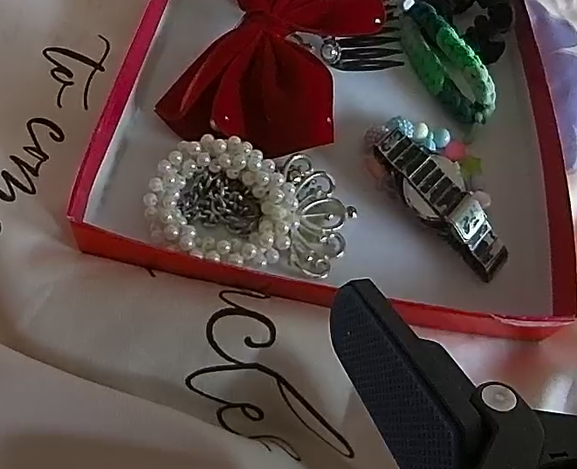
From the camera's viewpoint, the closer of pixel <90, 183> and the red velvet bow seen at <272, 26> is pixel <90, 183>.
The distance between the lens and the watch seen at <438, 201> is 22 cm.
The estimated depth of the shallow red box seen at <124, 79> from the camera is 22 cm.
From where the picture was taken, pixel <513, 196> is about 25 cm away.
